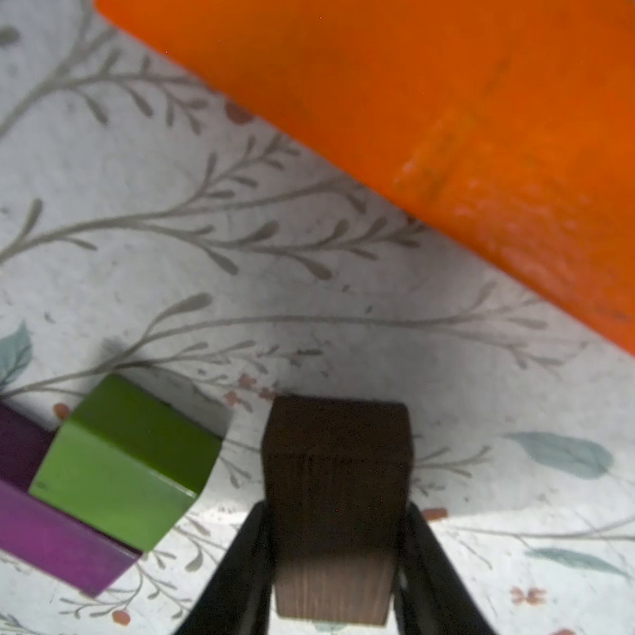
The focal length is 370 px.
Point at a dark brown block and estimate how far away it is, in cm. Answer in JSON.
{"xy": [357, 512], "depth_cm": 7.6}
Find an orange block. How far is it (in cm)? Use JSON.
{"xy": [588, 182], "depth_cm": 4.5}
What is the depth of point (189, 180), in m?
0.063
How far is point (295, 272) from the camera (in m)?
0.069
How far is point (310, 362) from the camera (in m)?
0.078
